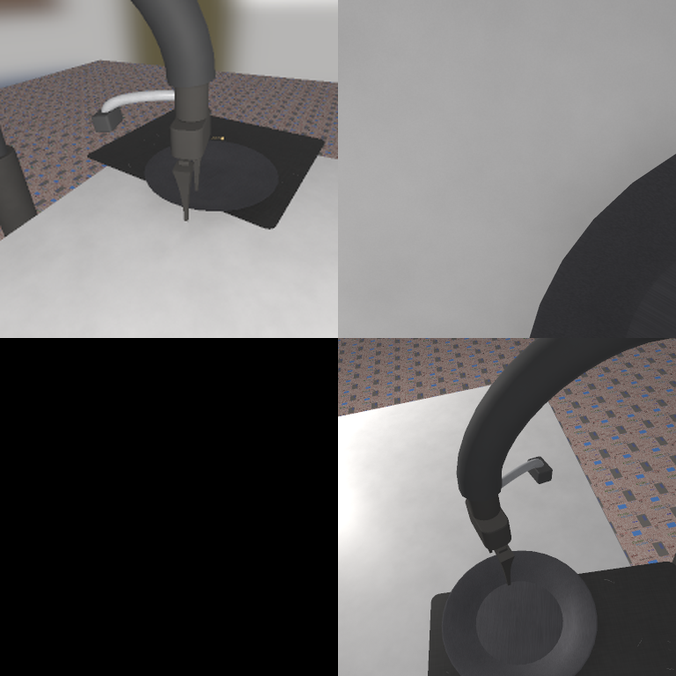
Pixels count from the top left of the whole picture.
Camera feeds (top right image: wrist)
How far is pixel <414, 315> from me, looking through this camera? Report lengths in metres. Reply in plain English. 0.17 m from the camera.
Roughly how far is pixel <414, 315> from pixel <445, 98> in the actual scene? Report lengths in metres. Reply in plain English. Roughly 0.11 m.
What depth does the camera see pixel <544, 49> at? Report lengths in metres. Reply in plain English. Around 0.15 m.
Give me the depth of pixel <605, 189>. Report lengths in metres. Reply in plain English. 0.17 m.
